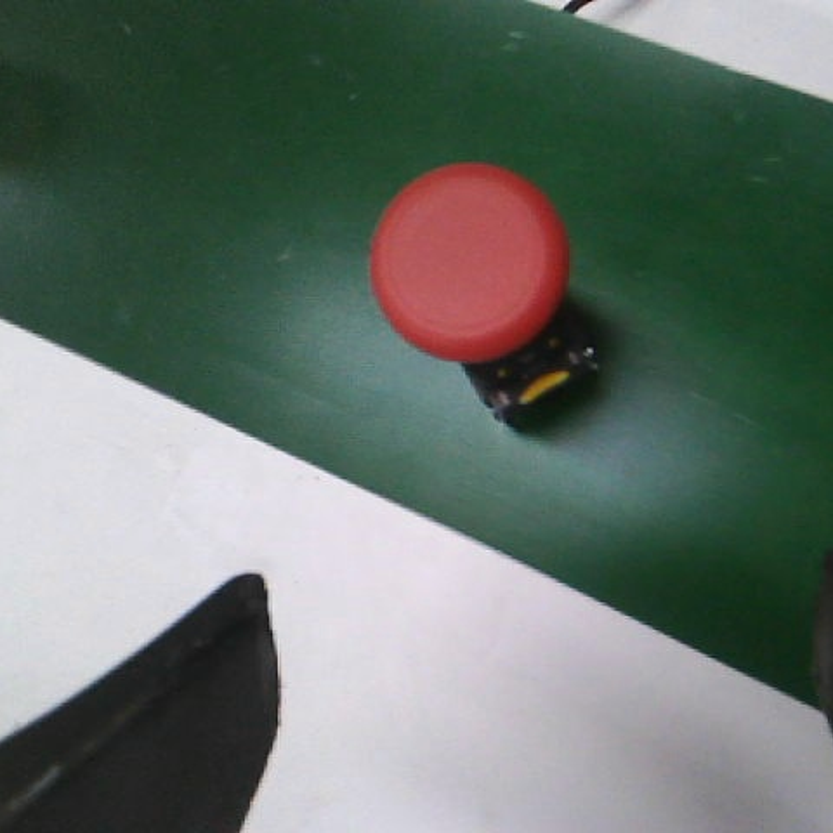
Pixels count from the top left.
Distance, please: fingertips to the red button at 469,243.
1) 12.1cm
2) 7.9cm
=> 2
